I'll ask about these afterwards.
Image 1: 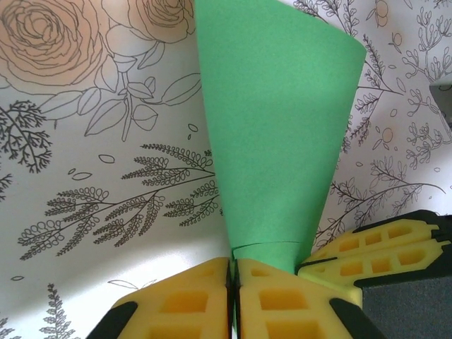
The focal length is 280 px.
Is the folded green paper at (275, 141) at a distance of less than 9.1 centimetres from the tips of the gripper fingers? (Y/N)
Y
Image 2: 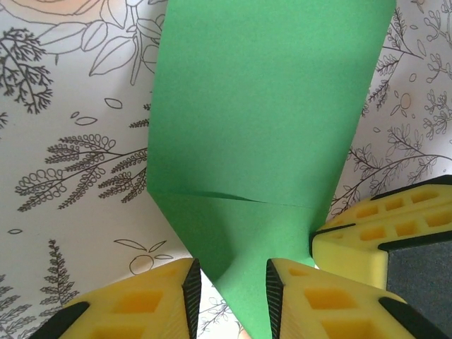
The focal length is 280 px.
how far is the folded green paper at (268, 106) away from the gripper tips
6.4 centimetres
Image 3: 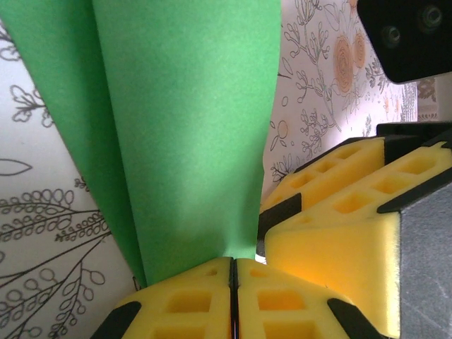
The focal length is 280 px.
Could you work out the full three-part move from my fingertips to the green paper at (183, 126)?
Left: 1.3 centimetres, up: 5.2 centimetres and back: 0.5 centimetres
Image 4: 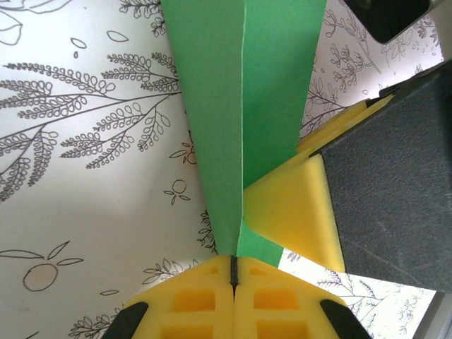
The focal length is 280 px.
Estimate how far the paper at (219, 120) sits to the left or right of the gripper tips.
Left: 0.5 centimetres
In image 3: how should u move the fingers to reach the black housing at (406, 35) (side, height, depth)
Right: 7.0 centimetres, up: 7.3 centimetres and forward: 5.4 centimetres
